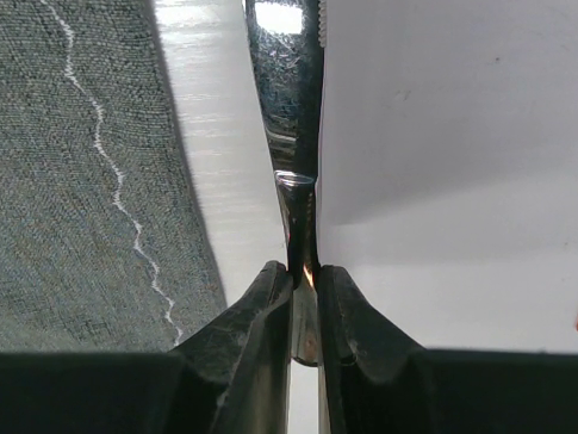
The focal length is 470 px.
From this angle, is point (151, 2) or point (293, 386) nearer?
point (151, 2)

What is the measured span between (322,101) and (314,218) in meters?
0.035

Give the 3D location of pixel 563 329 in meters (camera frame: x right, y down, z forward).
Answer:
(0.129, 0.053, 0.213)

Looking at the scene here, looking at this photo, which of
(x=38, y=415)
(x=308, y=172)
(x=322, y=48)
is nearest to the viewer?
(x=38, y=415)

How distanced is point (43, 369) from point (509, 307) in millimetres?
202

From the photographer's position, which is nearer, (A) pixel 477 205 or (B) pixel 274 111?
(B) pixel 274 111

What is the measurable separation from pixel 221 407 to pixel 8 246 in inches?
6.03

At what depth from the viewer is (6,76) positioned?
4.80 inches

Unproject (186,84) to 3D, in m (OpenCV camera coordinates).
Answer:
(-0.027, -0.035, 0.124)

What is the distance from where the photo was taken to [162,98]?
0.125m

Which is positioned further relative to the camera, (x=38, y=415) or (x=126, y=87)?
(x=126, y=87)

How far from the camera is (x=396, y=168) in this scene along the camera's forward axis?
14.4 centimetres

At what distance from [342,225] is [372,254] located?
2.0 cm

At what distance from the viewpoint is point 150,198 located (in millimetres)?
149

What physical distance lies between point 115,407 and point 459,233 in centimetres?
15.1

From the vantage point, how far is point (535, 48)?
4.49 inches

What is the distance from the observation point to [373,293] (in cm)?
19.2

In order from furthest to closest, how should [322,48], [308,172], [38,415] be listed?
[308,172], [322,48], [38,415]

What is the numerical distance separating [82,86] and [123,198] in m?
0.040

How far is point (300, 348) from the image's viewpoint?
0.505 feet

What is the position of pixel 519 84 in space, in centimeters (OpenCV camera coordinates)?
(6.2, -3.6, 12.1)

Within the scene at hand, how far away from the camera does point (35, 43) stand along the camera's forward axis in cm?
11.5

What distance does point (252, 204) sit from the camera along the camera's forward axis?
0.156 meters
